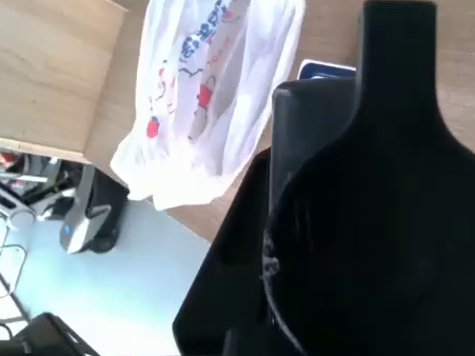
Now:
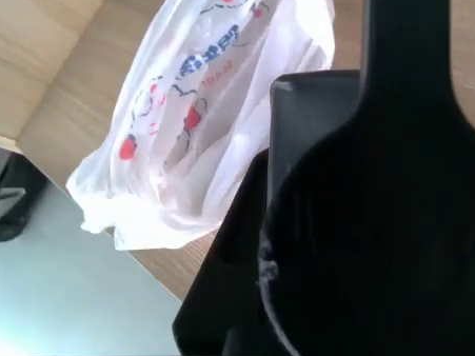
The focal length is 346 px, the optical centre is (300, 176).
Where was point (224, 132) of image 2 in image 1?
[230, 100]
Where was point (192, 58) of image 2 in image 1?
[189, 39]
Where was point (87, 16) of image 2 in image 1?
[114, 34]
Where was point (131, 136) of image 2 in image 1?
[153, 117]
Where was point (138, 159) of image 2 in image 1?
[163, 136]
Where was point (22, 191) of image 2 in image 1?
[108, 207]
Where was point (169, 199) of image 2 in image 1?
[198, 168]
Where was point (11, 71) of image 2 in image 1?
[66, 95]
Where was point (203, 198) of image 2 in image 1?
[222, 158]
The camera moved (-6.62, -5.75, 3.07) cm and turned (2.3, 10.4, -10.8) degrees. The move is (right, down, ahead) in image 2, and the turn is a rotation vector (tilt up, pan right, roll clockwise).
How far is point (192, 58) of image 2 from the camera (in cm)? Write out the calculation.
Same point in image 1: (189, 39)
Lens distortion: small
Corrected for the turn = (189, 39) rotated by (-2.3, -10.4, 10.8) degrees = (147, 20)
Disparity in x = 147 − 192 = -45 px
Pixels from centre = 147 − 300 = -153 px
Depth = (focal length × move right − pixels from centre × move ahead) / disparity = (346 × (-6.62) − (-153) × 3.07) / (-45) = (-2290.52 − (-469.71)) / (-45) = -1820.81 / (-45) = 40.5 cm
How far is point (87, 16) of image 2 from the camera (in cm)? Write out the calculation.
Same point in image 1: (114, 34)
Lens distortion: small
Corrected for the turn = (114, 34) rotated by (-2.3, -10.4, 10.8) degrees = (62, -7)
Disparity in x = 62 − 87 = -25 px
Pixels from centre = 62 − 300 = -238 px
Depth = (focal length × move right − pixels from centre × move ahead) / disparity = (346 × (-6.62) − (-238) × 3.07) / (-25) = (-2290.52 − (-730.66)) / (-25) = -1559.86 / (-25) = 62.4 cm
